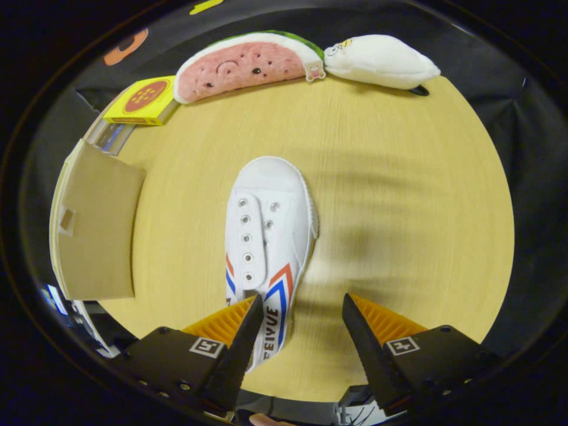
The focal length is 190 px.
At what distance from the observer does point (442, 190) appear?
17.1 centimetres

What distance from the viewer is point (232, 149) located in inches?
9.89

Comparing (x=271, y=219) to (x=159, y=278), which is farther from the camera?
(x=159, y=278)

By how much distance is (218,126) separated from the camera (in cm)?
27.6

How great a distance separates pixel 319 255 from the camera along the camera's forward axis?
0.609ft

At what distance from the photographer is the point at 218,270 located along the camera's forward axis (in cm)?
20.7

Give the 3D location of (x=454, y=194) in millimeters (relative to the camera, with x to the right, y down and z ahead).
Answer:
(211, -29, 165)

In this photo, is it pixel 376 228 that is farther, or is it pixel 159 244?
pixel 159 244

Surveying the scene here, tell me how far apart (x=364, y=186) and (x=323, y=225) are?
68 mm

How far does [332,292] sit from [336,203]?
107 millimetres

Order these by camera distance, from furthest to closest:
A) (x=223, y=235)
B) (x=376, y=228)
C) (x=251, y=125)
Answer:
(x=251, y=125) > (x=223, y=235) > (x=376, y=228)

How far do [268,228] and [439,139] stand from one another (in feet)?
0.914

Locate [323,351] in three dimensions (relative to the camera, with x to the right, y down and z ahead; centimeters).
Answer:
(3.8, 18.0, 15.5)

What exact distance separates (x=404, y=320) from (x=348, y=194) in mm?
152

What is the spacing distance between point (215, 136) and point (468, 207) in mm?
385

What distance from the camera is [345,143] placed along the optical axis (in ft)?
0.713

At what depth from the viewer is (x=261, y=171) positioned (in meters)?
0.173

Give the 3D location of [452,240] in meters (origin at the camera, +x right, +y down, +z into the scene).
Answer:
(0.191, 0.036, 0.152)

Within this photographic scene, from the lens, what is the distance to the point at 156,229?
0.247m

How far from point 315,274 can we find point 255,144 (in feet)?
0.665

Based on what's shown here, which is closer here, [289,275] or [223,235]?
[289,275]

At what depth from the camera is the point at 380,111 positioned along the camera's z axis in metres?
0.223

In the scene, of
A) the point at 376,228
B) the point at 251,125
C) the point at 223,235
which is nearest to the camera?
the point at 376,228
